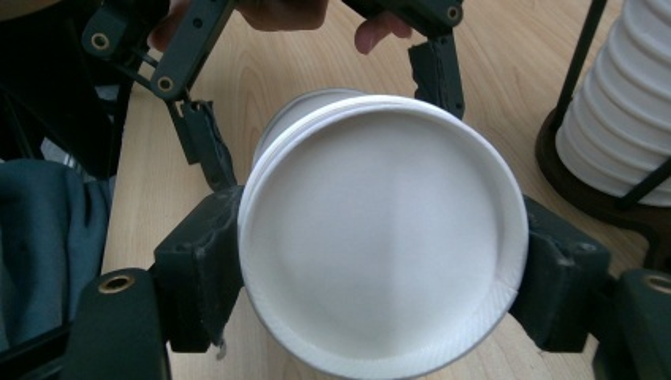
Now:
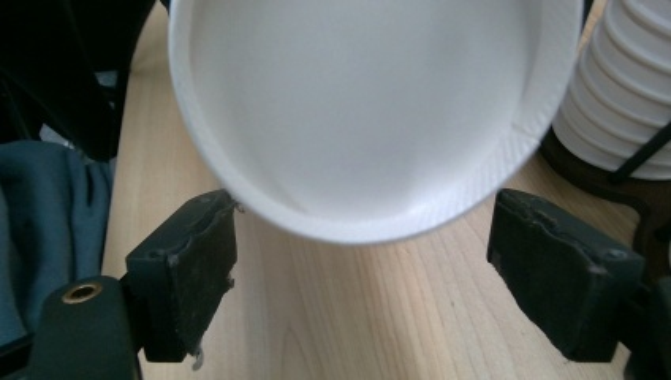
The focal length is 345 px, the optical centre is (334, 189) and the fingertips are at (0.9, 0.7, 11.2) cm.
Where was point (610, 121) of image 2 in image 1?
[615, 146]
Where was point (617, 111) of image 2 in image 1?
[623, 137]
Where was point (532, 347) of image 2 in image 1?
out of view
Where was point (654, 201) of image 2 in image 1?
[663, 229]
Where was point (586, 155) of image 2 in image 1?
[591, 180]
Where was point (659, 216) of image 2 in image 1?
[669, 244]
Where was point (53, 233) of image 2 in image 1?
[47, 256]
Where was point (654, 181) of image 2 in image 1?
[663, 208]
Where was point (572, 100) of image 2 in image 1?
[576, 125]
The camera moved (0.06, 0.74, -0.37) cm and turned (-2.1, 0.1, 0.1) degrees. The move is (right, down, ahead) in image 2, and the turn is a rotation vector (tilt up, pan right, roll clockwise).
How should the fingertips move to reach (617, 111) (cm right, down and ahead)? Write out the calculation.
Match in image 1: (623, 137)
Lens distortion: small
Without the rotation = (623, 137) rotated by (2.1, -0.1, -0.1) degrees = (624, 124)
Parallax in y = 124 − 111 = 13 px
Pixels from centre = 124 − 189 = -65 px
Depth = (focal length × move down − pixels from centre × move ahead) ÷ parallax = (345 × 0.74 − (-65) × (-0.37)) ÷ 13 = (255.3 − 24.05) ÷ 13 = 231.25 ÷ 13 = 17.8 cm
Right of the camera ≈ 14.8 cm
Down from the camera ≈ -4.1 cm
Offset = (right, down, depth) − fingertips = (14.8, -4.1, 17.8) − (0.9, 0.7, 11.2) = (13.9, -4.8, 6.6) cm
If I closed now, would that point be between the fingertips? no
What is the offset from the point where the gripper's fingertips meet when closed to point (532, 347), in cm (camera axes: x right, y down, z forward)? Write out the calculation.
Match in image 1: out of view, so can't triangulate
Depth ≈ 17.5 cm
Right of the camera = (x − centre x) × depth ÷ focal length = (532 − 334) × 17.5 ÷ 345 = 10.0 cm
Down from the camera = (y − centre y) × depth ÷ focal length = (347 − 189) × 17.5 ÷ 345 = 8.0 cm
Offset = (right, down, depth) − fingertips = (10.0, 8.0, 17.5) − (0.9, 0.7, 11.2) = (9.1, 7.3, 6.3) cm
If I closed now, would that point be between the fingertips? no
